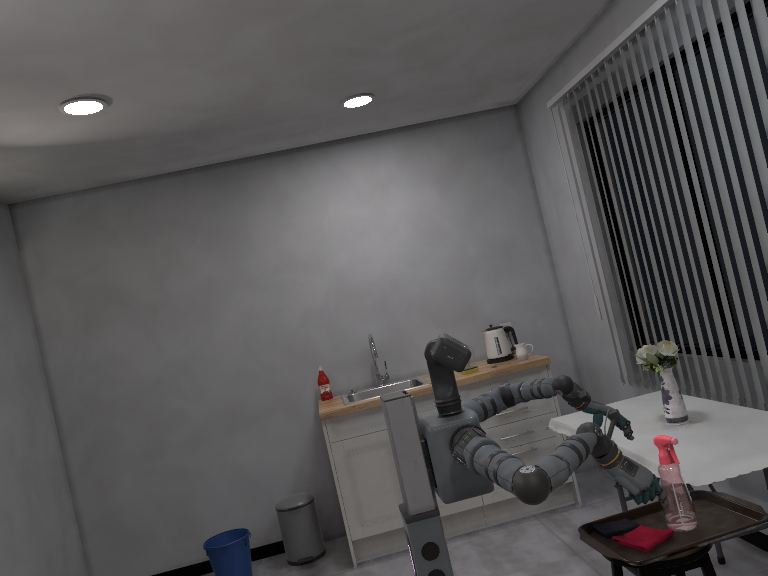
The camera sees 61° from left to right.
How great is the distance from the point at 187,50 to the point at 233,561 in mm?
2862

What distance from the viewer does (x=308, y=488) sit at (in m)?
4.31

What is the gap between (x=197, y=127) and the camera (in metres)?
3.55

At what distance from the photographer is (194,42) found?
255.4cm

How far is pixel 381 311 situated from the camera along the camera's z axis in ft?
14.49

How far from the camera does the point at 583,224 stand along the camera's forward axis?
13.003 feet

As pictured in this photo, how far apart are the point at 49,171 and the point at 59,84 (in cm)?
123.5

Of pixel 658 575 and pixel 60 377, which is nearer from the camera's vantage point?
pixel 658 575

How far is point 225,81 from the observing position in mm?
3009

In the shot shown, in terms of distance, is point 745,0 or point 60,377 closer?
point 745,0

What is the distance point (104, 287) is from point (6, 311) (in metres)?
0.58

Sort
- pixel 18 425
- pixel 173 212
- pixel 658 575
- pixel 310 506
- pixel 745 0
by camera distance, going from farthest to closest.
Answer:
1. pixel 173 212
2. pixel 310 506
3. pixel 18 425
4. pixel 745 0
5. pixel 658 575

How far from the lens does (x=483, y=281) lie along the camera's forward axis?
4.50 meters

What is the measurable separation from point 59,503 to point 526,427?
285.8cm

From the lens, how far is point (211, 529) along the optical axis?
13.867 ft

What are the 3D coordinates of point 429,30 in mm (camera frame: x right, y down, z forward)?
(206, -1168, 2961)

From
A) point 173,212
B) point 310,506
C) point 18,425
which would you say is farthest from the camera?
point 173,212

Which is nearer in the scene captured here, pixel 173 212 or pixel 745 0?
pixel 745 0

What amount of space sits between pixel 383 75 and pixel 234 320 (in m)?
1.88

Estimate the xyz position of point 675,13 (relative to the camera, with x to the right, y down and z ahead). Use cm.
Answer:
(119.7, -112.7, 268.1)

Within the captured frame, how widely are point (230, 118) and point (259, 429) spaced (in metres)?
2.00

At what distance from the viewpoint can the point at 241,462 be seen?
14.001 ft

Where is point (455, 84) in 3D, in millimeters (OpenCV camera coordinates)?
(420, -1195, 3835)
